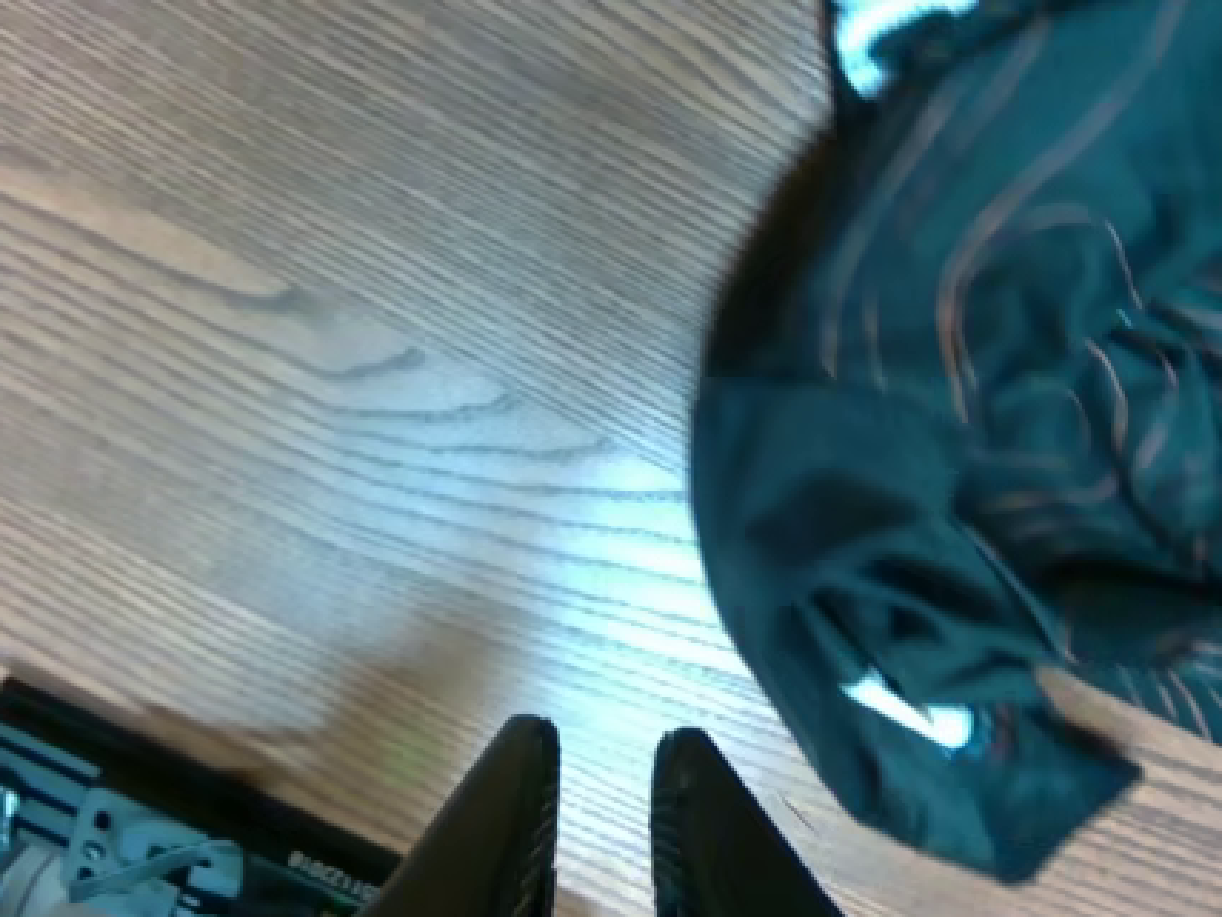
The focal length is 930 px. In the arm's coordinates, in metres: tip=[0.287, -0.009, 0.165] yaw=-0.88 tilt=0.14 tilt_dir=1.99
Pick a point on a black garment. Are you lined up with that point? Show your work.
Black garment: at (1112, 395)
Spot straight below the gripper: (693, 303)
Gap right in the image ≈ 0.113 m
Gap up in the image ≈ -0.020 m
Image right, in the arm's axes = (cos(yaw), sin(yaw)) = (cos(-0.88), sin(-0.88)) = (0.637, -0.771)
Image up, in the arm's axes = (-sin(yaw), cos(yaw)) = (0.771, 0.637)
Move = gap right × image right + gap up × image up = 0.113 × (0.637, -0.771) + (-0.020) × (0.771, 0.637) = (0.057, -0.100) m
New position = tip + move = (0.287, -0.009) + (0.057, -0.100) = (0.344, -0.109) m
Length of the move = √(0.057² + (-0.100)²) = 0.115 m
Lined up (within 0.02 m)? 0.115 ≥ 0.02, so no
